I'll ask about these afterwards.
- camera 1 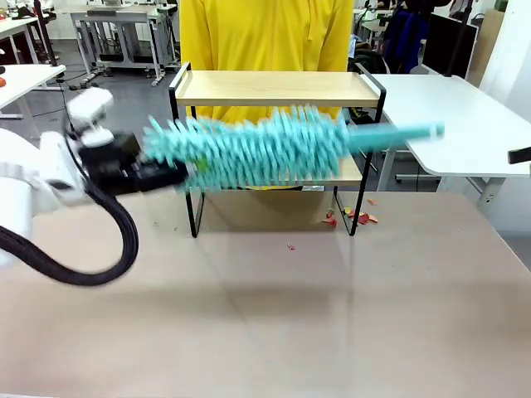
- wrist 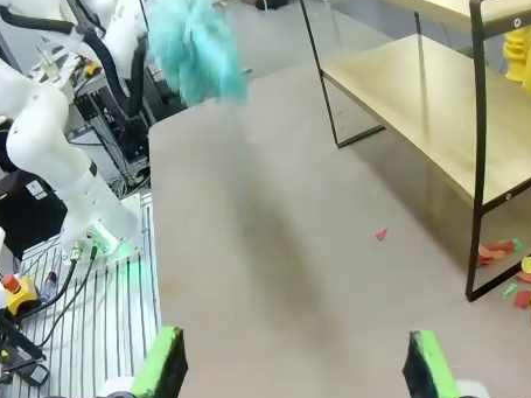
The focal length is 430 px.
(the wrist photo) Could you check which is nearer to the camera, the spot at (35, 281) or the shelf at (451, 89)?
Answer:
The shelf at (451, 89)
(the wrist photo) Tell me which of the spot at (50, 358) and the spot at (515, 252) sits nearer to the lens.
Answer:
The spot at (515, 252)
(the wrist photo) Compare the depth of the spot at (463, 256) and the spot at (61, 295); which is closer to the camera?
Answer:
The spot at (463, 256)
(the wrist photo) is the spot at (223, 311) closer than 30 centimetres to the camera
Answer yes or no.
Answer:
No
